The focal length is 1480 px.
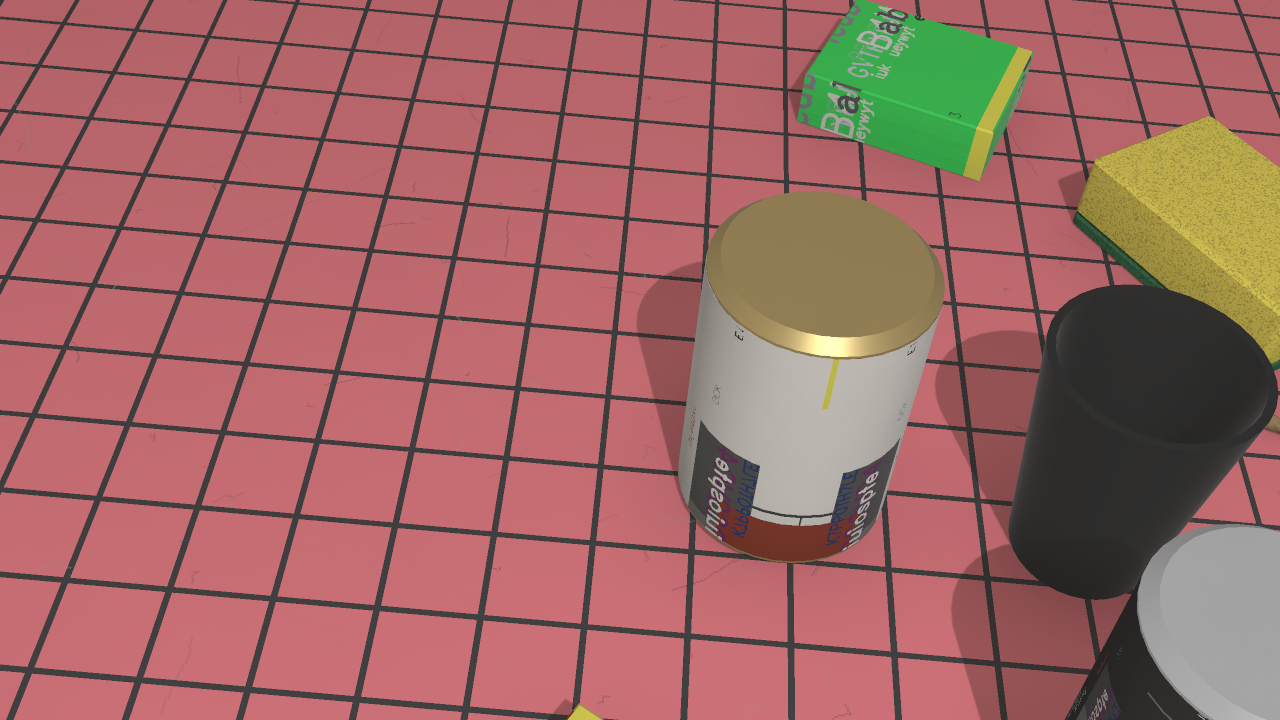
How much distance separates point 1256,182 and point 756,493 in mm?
281

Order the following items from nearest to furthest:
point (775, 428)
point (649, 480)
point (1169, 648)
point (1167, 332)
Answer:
point (1169, 648)
point (775, 428)
point (1167, 332)
point (649, 480)

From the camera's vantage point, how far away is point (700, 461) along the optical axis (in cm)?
49.6

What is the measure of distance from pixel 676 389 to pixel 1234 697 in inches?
10.31

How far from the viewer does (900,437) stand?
486mm

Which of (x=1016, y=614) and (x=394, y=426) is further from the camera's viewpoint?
(x=394, y=426)

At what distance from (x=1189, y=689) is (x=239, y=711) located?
0.911ft

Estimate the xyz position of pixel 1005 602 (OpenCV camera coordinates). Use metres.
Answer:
(0.125, 0.083, 0.505)

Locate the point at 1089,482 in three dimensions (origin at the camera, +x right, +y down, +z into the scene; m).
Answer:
(0.140, 0.038, 0.461)

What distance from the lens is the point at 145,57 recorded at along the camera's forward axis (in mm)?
685

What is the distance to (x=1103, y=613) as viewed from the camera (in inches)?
19.88

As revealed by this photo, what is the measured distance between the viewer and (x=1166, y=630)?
0.354 m

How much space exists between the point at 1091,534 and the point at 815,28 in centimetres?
34.5

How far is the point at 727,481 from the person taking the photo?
1.600 feet

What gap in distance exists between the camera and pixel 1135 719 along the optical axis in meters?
0.366

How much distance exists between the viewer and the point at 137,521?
19.87 inches

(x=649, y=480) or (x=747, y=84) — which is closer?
(x=649, y=480)
